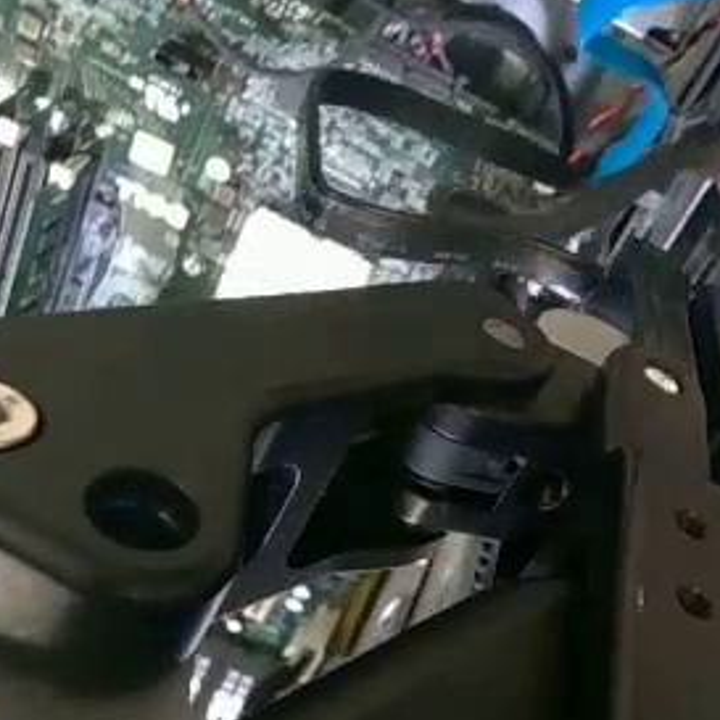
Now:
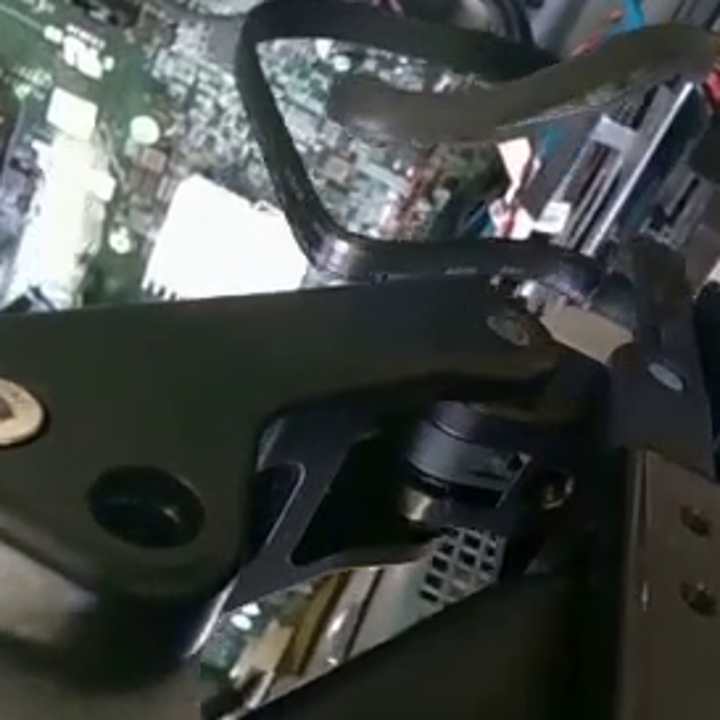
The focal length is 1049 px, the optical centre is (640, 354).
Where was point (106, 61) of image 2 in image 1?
[183, 107]
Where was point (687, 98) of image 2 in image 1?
[709, 189]
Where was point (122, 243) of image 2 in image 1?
[194, 267]
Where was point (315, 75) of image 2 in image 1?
[371, 121]
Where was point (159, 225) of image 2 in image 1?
[228, 251]
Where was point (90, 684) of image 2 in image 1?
on the gripper
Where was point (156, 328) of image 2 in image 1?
on the gripper
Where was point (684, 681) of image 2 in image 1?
on the gripper
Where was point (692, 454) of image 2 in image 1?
on the gripper
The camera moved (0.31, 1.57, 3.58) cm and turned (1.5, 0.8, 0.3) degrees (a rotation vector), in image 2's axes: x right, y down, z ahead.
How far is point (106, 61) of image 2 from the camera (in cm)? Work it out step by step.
Same point in image 1: (183, 107)
Lens distortion: small
With the camera's turn undone = (183, 107) rotated by (-1.5, -0.8, -0.3) degrees = (167, 137)
Disparity in y = 137 - 61 = 76 px
Pixels from centre = 137 - 354 = -217 px
Depth = (focal length × move down - pixels from centre × move ahead) / disparity = (1049 × 1.57 - (-217) × 3.58) / 76 = (1646.93 - (-776.86)) / 76 = 2423.79 / 76 = 31.9 cm
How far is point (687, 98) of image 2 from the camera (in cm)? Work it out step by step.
Same point in image 1: (709, 189)
Lens distortion: small
With the camera's turn undone = (709, 189) rotated by (-1.5, -0.8, -0.3) degrees = (693, 217)
Disparity in y = 217 - 98 = 119 px
Pixels from centre = 217 - 354 = -137 px
Depth = (focal length × move down - pixels from centre × move ahead) / disparity = (1049 × 1.57 - (-137) × 3.58) / 119 = (1646.93 - (-490.46)) / 119 = 2137.39 / 119 = 18.0 cm
